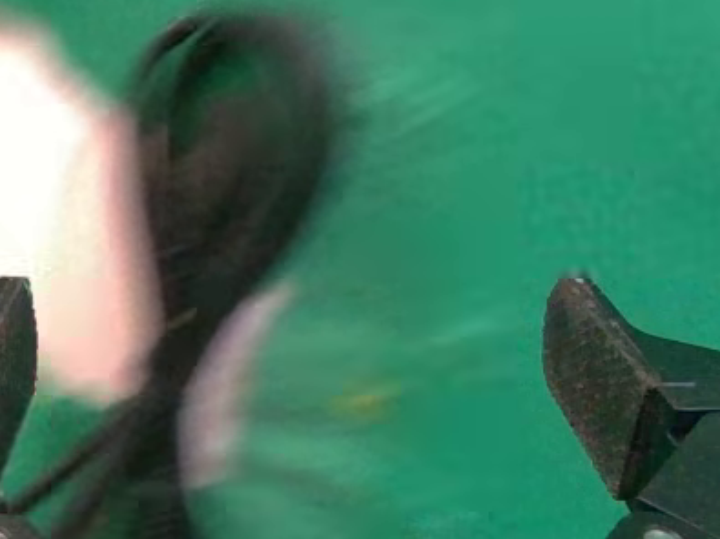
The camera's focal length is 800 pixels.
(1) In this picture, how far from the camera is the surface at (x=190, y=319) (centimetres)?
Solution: 24.2
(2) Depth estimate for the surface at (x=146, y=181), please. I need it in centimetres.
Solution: 23.6
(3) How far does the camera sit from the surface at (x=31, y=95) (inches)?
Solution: 9.1
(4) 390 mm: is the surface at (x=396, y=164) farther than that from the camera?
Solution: No.
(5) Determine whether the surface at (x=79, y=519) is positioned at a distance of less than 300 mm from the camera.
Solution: Yes.
